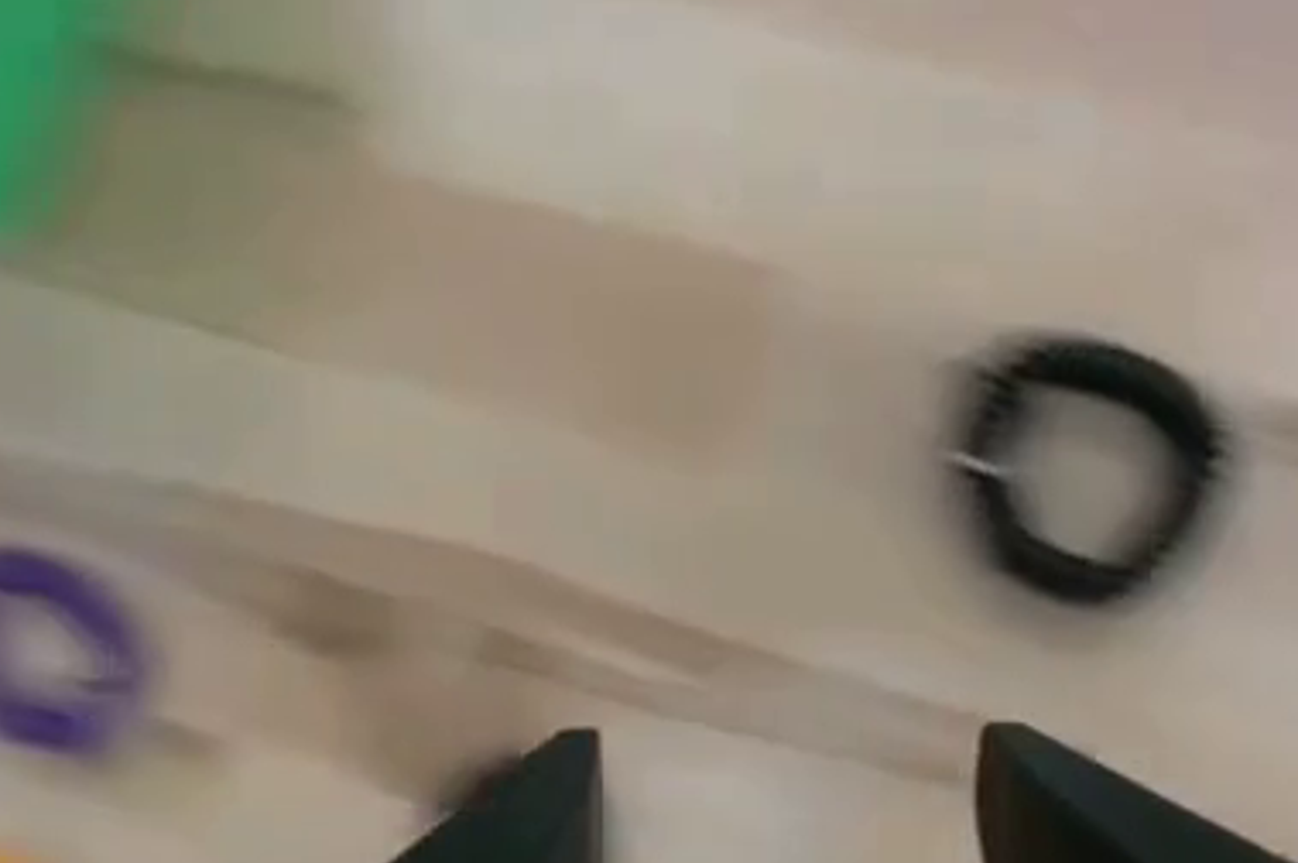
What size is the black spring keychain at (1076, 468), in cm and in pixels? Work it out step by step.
Real size: about 4.9 cm
Edge pixels: (962, 423), (1201, 518)
Apparent size = sqrt((1201 - 962)^2 + (518 - 423)^2) = 257 px
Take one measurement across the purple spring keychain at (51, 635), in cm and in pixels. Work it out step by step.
Real size: about 4.5 cm
Edge pixels: (15, 742), (74, 567)
Apparent size = sqrt((74 - 15)^2 + (742 - 567)^2) = 185 px
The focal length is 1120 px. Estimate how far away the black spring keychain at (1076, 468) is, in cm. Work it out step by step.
Depth = focal length * real size / apparent size = 1120 * 4.9 / 257 = 21.4 cm
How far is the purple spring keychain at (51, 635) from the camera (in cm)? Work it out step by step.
Depth = focal length * real size / apparent size = 1120 * 4.5 / 185 = 27.2 cm
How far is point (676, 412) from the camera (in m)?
0.231
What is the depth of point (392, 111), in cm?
23.7
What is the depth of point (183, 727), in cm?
25.9
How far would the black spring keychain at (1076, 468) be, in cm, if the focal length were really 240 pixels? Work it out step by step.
Depth = focal length * real size / apparent size = 240 * 4.9 / 257 = 4.6 cm
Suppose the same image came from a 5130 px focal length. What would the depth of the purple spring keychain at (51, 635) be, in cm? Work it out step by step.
Depth = focal length * real size / apparent size = 5130 * 4.5 / 185 = 124.8 cm
